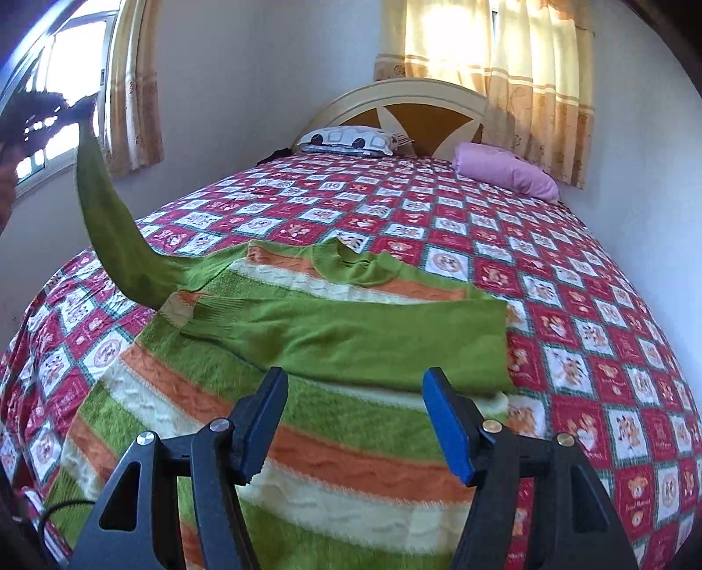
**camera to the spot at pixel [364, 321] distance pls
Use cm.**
29.7 centimetres

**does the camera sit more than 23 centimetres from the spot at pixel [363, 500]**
nope

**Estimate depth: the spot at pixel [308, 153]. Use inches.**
53.5 inches

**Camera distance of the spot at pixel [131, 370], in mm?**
213 millimetres

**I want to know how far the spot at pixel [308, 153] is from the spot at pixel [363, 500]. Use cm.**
158.3 centimetres

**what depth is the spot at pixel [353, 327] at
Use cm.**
28.6 centimetres

